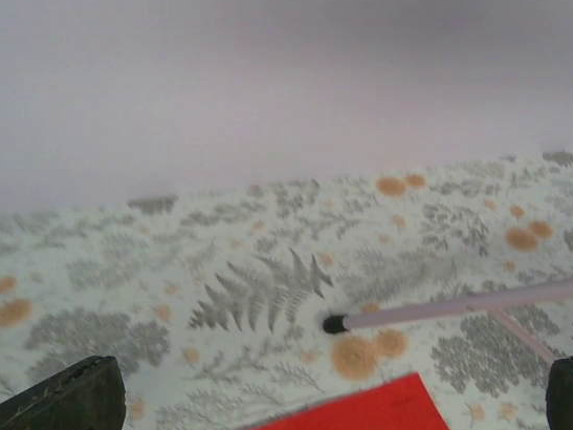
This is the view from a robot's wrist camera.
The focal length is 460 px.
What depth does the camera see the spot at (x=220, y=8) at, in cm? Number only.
43.8
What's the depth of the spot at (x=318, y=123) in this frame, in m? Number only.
0.555
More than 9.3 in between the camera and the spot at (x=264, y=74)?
Yep
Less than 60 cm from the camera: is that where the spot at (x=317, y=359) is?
Yep
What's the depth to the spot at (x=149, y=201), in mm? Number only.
575
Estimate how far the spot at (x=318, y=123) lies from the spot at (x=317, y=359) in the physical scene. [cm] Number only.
27.9
